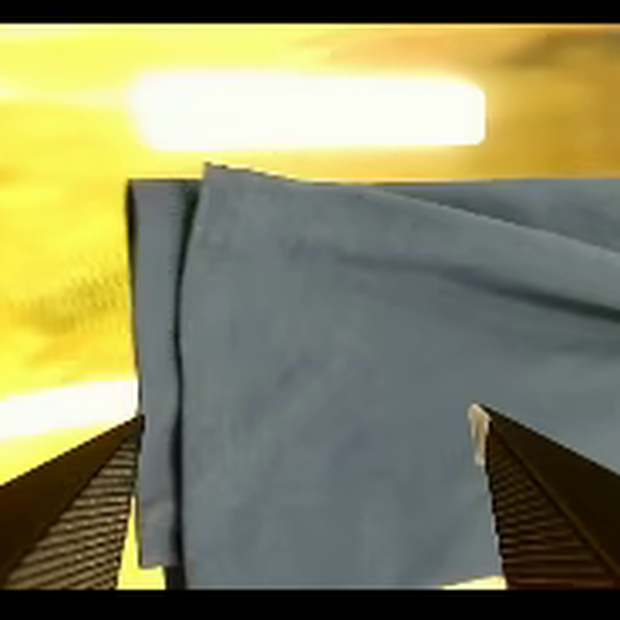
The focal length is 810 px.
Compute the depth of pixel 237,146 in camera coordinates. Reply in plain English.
About 34.4 cm from the camera.

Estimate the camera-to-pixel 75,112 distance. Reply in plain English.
It's about 31.9 cm away.

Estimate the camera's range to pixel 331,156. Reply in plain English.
Roughly 36.0 cm from the viewpoint.

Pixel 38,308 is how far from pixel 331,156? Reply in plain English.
Close to 14.1 cm.

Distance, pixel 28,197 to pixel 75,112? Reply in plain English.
roughly 3.8 cm

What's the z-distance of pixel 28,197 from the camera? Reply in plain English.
31.5 cm.

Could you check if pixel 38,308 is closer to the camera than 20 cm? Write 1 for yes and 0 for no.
0

